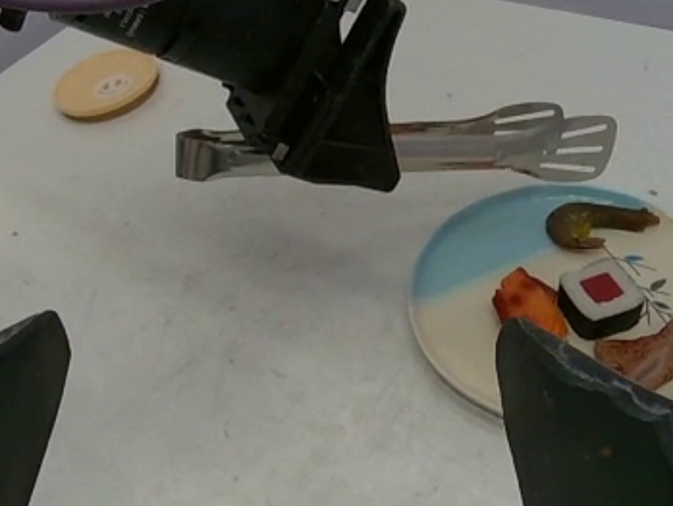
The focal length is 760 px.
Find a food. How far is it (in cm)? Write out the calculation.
Position in the image: (600, 296)
Edges: (567, 316), (635, 284)
Size in the image = √((635 - 567)² + (316 - 284)²) = 75 px
Actual size ≈ 4.7 cm
Distance from the camera = focal length × actual size / size in the image = 760 × 4.7 / 75 = 47.6 cm
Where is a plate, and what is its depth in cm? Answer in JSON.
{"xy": [496, 238], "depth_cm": 55.2}
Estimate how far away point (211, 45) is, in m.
0.345
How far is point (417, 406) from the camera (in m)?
0.478
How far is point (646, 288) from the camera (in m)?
0.498
